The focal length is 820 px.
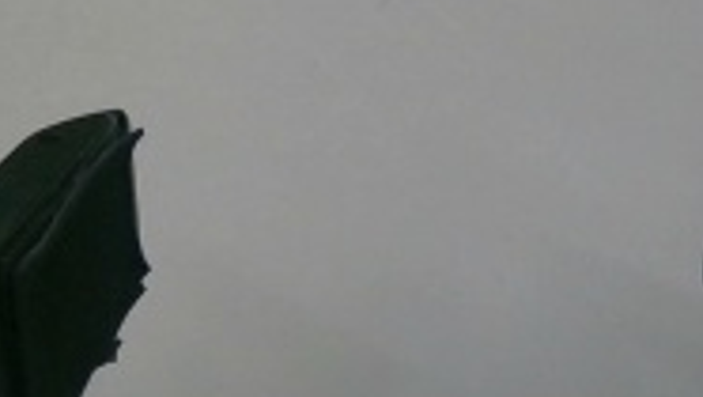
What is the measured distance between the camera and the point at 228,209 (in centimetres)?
19.3

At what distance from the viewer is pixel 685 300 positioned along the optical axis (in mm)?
158

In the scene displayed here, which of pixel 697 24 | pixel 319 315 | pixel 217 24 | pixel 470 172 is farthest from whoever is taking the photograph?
pixel 217 24

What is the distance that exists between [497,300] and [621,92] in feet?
0.226

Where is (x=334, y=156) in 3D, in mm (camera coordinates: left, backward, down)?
(4, -199, -10)

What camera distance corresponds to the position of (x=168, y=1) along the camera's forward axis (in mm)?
259

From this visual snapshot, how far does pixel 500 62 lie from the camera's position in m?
0.214

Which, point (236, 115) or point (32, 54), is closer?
point (236, 115)

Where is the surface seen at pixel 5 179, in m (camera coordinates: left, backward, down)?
(0.034, -0.082, -0.002)

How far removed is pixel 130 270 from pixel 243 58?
0.144m

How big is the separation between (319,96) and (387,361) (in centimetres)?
8.2

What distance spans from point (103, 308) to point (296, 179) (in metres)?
0.109

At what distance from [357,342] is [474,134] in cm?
6.2

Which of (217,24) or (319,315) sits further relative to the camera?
(217,24)

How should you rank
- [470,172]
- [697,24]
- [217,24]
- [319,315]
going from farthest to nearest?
1. [217,24]
2. [697,24]
3. [470,172]
4. [319,315]

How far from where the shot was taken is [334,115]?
0.209m

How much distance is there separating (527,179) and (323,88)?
62 millimetres

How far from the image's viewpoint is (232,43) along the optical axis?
23.7 cm

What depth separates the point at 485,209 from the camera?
181mm

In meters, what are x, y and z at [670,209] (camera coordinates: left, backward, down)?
(-0.068, -0.174, 0.002)

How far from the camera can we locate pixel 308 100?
0.708 ft

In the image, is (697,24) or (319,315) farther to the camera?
(697,24)

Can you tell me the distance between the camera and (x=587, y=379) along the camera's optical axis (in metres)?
0.151
